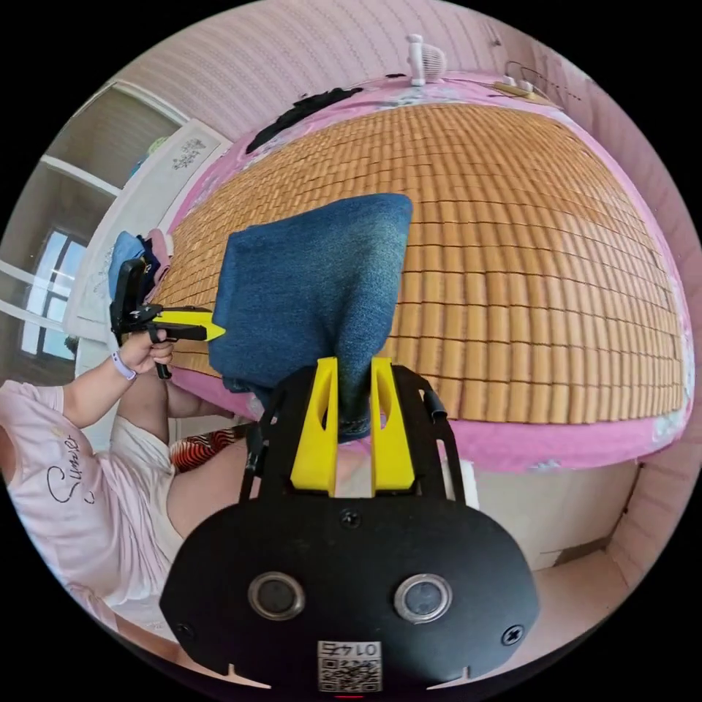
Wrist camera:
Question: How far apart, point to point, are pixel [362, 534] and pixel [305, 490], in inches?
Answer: 0.9

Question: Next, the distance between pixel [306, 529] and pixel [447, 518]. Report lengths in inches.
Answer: 1.5

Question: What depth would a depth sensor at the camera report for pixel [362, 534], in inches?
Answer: 1.6

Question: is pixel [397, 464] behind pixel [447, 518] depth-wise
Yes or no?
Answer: Yes

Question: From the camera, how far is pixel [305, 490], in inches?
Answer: 2.2

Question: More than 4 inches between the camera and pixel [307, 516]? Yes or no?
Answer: No

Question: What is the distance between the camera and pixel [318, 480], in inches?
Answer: 2.3

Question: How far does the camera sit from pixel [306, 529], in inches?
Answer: 1.6

